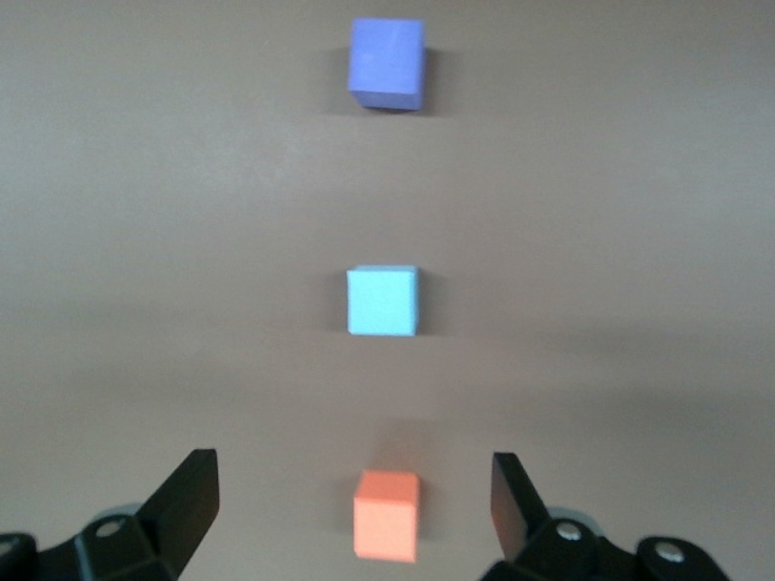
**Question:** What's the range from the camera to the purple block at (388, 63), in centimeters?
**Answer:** ~40.5 cm

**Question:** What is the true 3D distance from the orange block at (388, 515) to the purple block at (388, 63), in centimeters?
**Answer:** ~43.1 cm

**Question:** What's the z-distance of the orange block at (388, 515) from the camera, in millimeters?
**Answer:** ~474 mm

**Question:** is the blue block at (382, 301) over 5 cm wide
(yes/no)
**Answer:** yes

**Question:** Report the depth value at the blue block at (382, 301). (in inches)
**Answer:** ~17.1 in

